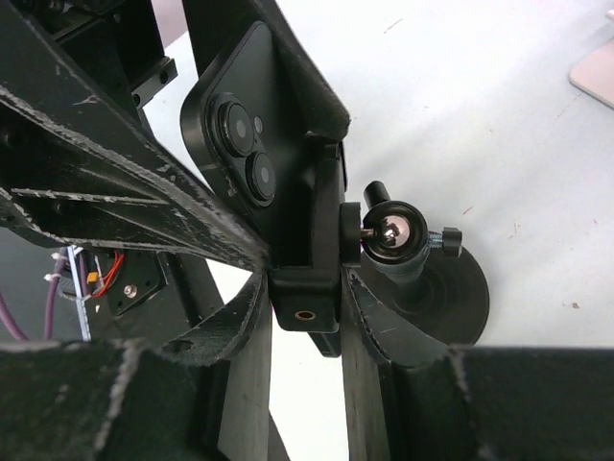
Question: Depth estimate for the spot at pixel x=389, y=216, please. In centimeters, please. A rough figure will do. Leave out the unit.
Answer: 16

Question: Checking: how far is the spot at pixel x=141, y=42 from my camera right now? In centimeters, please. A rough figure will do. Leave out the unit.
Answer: 16

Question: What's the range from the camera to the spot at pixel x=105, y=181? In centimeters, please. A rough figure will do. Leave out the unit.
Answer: 12

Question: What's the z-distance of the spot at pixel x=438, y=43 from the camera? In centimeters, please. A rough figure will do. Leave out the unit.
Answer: 39

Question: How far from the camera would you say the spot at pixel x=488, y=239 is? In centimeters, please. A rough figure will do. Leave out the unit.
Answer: 31

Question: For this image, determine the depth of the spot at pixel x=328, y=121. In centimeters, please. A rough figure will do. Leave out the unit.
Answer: 16

